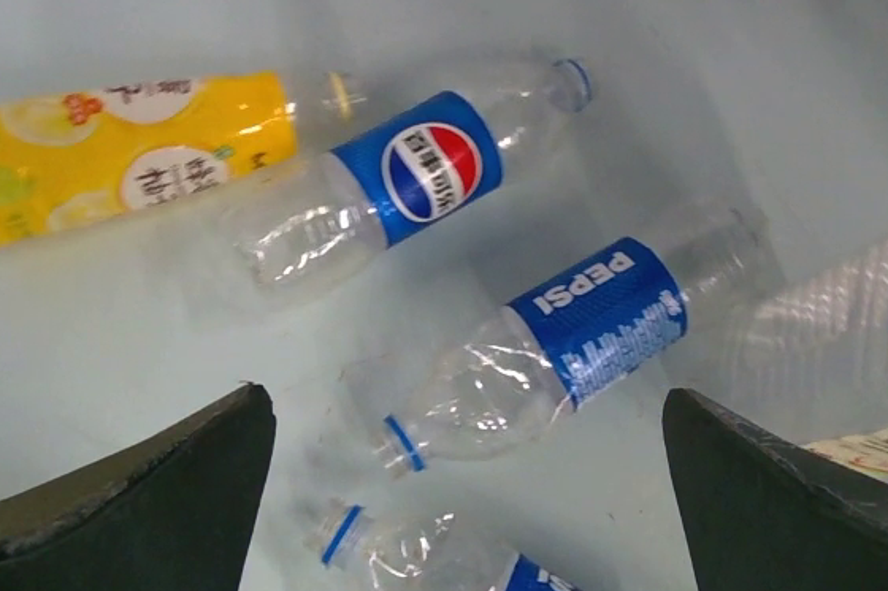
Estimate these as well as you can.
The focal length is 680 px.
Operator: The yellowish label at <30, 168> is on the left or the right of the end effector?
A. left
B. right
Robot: A
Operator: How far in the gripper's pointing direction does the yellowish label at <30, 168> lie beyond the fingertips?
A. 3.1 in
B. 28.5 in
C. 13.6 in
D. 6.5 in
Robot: D
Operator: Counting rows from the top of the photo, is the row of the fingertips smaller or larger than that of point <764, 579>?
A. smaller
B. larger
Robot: A
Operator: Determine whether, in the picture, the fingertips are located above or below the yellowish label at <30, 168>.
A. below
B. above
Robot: A
